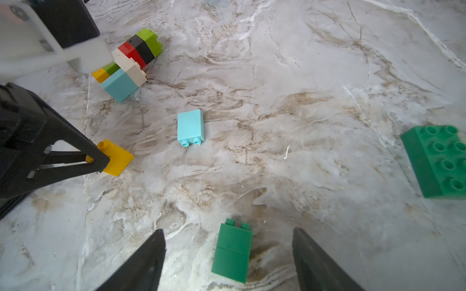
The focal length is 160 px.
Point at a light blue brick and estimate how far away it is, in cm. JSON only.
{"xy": [190, 119], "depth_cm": 21.4}
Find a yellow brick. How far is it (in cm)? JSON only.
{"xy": [99, 76], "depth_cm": 25.2}
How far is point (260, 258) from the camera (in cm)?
15.6
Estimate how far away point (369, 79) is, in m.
0.213
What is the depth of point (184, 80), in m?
0.265
